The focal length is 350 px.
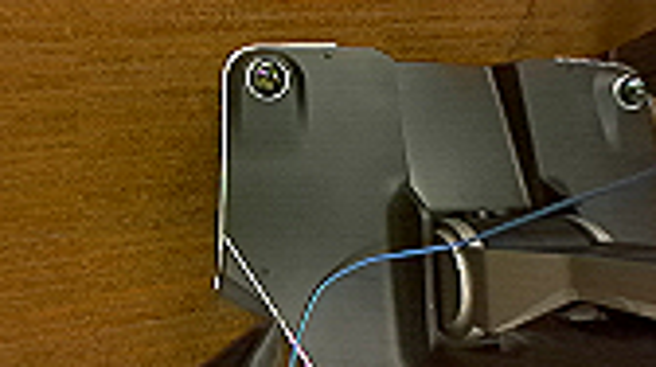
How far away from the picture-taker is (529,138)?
51.3 cm

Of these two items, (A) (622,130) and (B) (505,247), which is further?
(A) (622,130)

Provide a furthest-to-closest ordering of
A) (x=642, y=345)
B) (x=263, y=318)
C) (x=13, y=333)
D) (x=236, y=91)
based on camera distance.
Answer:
(x=13, y=333) → (x=236, y=91) → (x=263, y=318) → (x=642, y=345)

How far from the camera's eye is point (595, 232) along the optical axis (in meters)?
0.385

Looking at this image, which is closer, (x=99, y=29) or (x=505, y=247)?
(x=505, y=247)

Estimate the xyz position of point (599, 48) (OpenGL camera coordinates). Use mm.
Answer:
(682, 340, -889)

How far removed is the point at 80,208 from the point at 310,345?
0.534 metres

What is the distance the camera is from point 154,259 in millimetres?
668

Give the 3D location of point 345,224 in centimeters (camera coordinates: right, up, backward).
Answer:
(2.1, -4.9, -42.4)

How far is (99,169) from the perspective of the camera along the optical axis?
26.25 inches

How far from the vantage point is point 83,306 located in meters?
0.638

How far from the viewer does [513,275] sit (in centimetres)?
31.8

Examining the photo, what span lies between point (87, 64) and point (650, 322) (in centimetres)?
88.9

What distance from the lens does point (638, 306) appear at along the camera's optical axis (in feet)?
0.739

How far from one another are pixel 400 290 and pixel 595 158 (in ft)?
1.225

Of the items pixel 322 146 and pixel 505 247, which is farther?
pixel 322 146

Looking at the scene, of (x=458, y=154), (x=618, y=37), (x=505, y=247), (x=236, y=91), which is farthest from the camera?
(x=618, y=37)

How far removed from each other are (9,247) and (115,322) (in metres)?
0.221

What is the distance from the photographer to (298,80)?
0.458m

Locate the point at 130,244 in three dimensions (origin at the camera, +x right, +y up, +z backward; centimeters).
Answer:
(-36.9, -11.3, -66.4)

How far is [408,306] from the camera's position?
399 mm

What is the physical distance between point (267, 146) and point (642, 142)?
56.7 cm

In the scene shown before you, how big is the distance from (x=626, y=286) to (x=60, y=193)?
0.805m
